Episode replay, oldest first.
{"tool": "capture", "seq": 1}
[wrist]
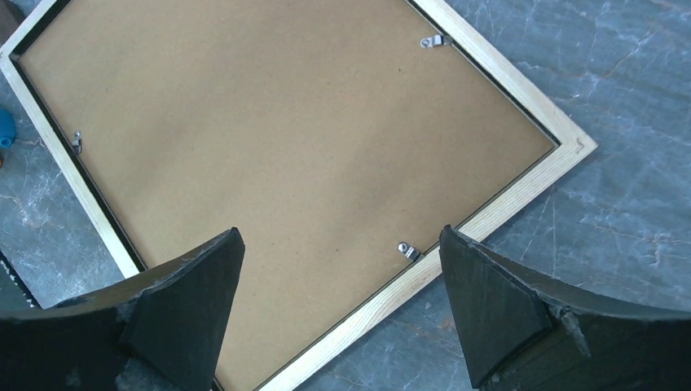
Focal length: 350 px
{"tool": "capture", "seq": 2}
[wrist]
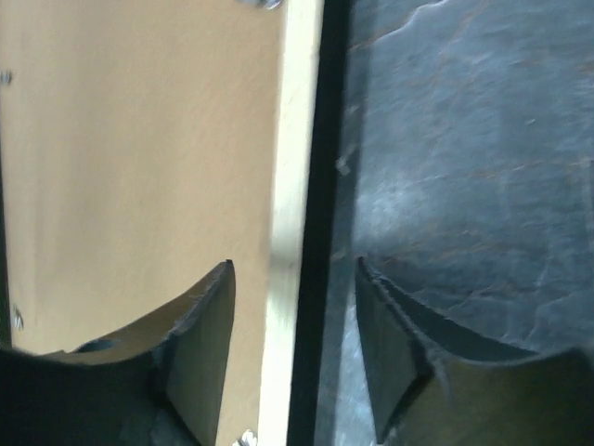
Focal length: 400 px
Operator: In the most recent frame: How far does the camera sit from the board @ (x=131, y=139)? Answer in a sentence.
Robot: I'd estimate 21.9 centimeters.
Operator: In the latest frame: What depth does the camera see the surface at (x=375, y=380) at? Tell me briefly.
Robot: 10.7 centimeters.
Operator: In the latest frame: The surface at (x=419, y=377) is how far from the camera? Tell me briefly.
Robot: About 6.8 centimeters from the camera.
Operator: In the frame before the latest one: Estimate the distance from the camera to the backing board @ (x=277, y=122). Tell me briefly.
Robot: 28.6 centimeters, roughly.
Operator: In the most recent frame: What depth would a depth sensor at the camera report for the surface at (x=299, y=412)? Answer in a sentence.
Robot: It's 16.7 centimeters away.
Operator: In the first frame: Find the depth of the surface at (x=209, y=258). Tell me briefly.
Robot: 11.2 centimeters.
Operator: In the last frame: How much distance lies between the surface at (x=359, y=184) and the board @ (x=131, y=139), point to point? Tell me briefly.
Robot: ~13.7 centimeters
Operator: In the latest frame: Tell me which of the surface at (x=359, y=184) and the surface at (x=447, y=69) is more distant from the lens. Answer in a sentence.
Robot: The surface at (x=359, y=184), it's more distant.
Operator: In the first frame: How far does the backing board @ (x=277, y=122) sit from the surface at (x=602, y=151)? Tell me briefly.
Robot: Best guess: 23.6 centimeters.
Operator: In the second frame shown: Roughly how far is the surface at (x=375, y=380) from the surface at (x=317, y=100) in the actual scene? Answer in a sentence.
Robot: The distance is about 9.5 centimeters.
